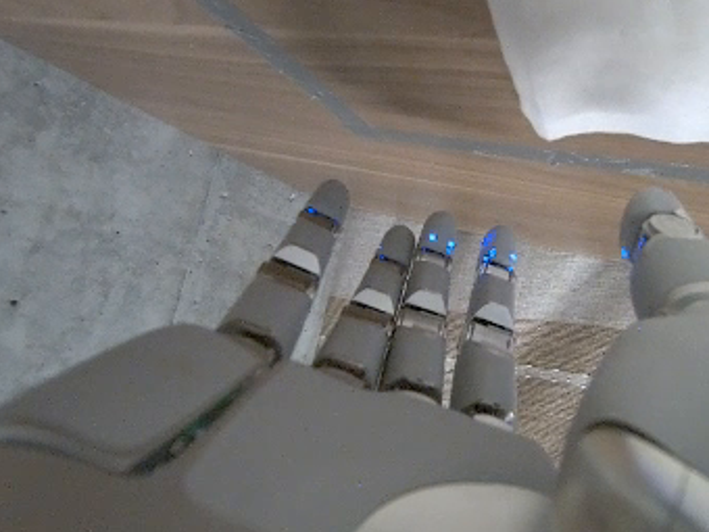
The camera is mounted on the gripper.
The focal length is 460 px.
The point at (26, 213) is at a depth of 0.382 m.
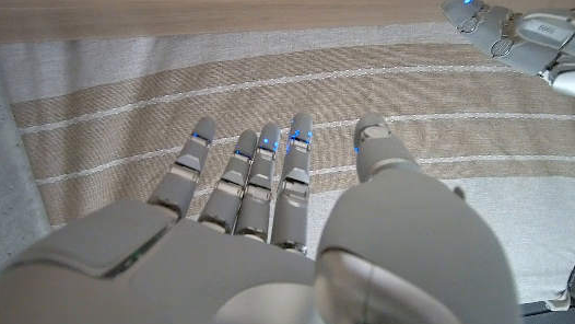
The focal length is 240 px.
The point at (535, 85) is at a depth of 0.679 m.
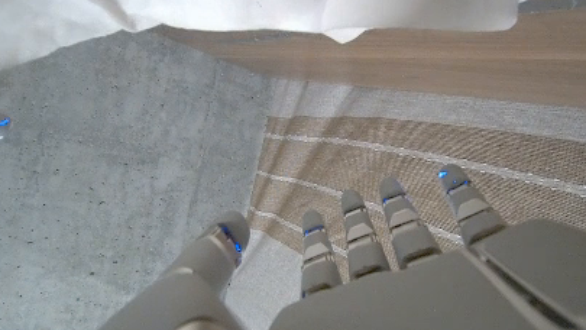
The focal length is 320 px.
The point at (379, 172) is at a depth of 0.627 m.
